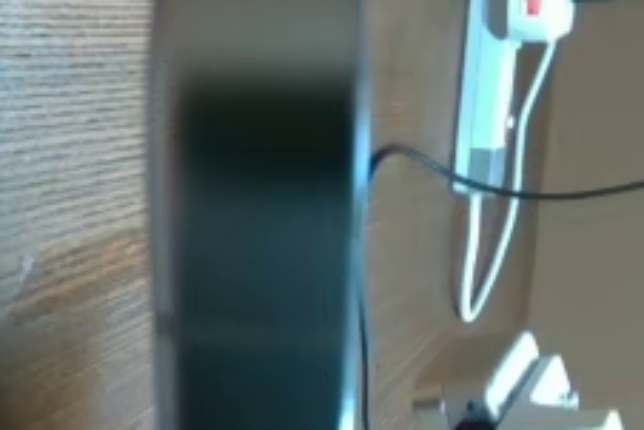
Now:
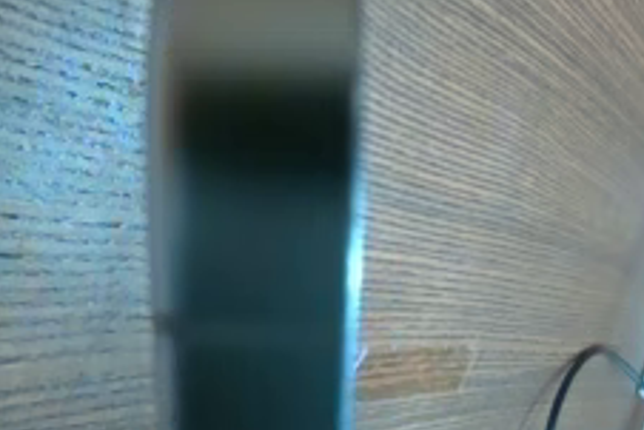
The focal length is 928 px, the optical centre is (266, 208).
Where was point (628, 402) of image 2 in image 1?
[445, 202]
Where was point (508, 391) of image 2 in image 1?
hidden
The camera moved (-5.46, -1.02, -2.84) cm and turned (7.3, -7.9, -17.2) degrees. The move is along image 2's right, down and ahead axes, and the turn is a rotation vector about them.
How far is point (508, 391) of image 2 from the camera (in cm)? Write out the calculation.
Match in image 1: hidden, so can't triangulate
Depth ≈ 36.8 cm
